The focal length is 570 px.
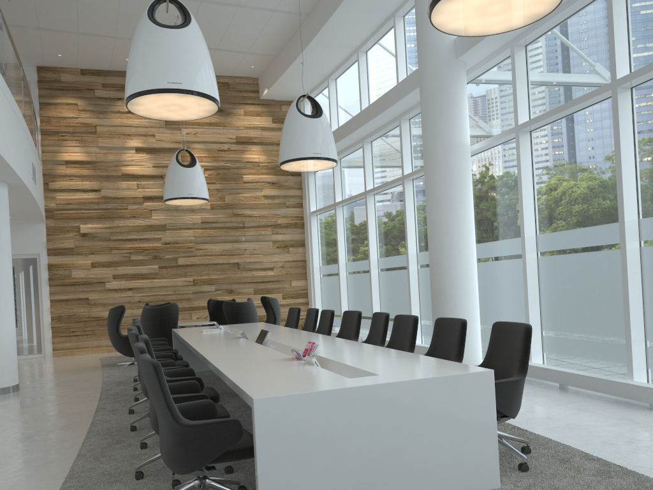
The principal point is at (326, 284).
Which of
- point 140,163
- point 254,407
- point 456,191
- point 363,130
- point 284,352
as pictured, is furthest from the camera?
point 140,163

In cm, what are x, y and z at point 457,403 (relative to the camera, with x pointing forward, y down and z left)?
(339, 71, -79)

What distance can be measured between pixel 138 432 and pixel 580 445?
152 inches

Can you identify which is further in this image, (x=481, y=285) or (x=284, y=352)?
(x=481, y=285)

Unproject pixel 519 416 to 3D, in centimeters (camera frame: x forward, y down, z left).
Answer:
(523, 123, -178)

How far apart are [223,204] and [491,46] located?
835 cm

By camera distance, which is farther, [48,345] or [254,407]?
[48,345]

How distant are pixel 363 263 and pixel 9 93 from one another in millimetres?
7204

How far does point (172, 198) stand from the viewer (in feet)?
35.2

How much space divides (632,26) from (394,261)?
6034 mm

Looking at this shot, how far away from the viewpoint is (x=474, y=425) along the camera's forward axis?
342 centimetres

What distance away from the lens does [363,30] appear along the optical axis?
10.9 metres

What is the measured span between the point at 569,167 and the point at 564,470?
4.05 meters

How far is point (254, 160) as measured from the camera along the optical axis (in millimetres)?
14391

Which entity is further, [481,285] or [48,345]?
[48,345]

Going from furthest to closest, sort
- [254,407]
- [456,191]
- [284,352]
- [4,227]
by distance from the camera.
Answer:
[4,227], [456,191], [284,352], [254,407]

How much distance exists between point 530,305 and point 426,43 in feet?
12.6

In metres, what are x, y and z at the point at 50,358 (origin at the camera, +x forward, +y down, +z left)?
(12.85, 1.68, 6.28)

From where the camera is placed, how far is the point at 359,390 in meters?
3.18

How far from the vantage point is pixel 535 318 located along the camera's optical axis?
718 centimetres

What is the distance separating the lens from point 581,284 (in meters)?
6.49

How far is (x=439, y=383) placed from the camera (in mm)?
3349

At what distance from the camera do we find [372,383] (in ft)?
10.6
